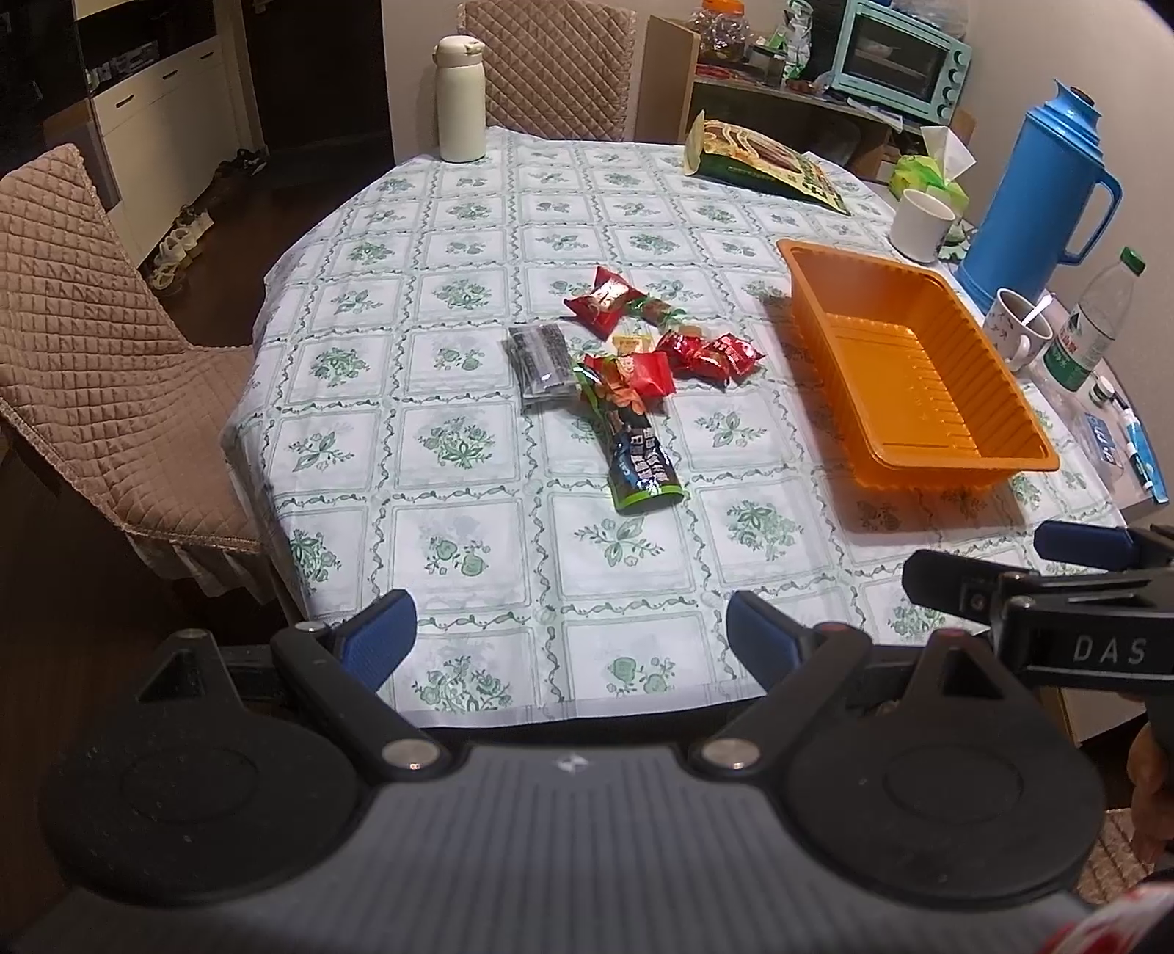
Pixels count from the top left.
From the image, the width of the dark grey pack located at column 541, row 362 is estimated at 2in.
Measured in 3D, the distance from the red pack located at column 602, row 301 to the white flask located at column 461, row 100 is 17in.
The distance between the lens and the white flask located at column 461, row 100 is 24in.
